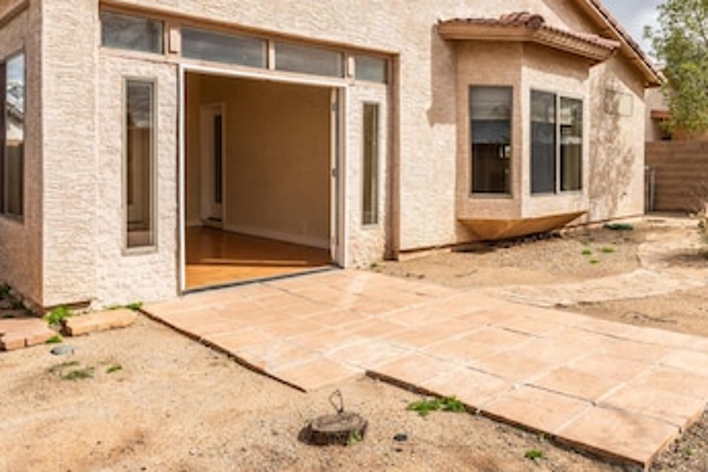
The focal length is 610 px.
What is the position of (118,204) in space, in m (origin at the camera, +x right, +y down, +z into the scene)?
(-2.39, -0.36, 6.54)

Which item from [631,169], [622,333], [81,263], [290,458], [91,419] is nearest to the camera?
[290,458]

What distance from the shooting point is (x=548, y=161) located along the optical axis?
33.5ft

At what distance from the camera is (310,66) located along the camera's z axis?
789cm

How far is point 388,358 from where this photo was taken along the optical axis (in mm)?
4911

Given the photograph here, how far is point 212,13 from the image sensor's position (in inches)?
266

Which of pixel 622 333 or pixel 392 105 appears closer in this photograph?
pixel 622 333

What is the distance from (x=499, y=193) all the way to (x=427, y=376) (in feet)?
19.6

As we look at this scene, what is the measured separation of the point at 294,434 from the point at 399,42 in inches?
255

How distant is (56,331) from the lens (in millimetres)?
5999

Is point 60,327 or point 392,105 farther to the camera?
point 392,105

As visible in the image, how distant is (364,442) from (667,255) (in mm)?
7989

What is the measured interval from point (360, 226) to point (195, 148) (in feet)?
18.5

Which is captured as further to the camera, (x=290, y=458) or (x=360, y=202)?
(x=360, y=202)

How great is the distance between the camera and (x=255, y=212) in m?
11.8

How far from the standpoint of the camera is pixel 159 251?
688 centimetres

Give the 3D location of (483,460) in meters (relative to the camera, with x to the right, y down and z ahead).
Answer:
(0.69, 1.16, 3.27)

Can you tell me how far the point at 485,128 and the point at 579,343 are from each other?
539 centimetres

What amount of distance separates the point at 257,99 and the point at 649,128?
52.8 ft

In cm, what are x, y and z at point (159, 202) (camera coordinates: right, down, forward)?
(-206, -39, 678)

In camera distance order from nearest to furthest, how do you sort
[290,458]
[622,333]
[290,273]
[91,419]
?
1. [290,458]
2. [91,419]
3. [622,333]
4. [290,273]

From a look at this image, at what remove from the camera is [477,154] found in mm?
9818

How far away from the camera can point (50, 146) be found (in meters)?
6.05
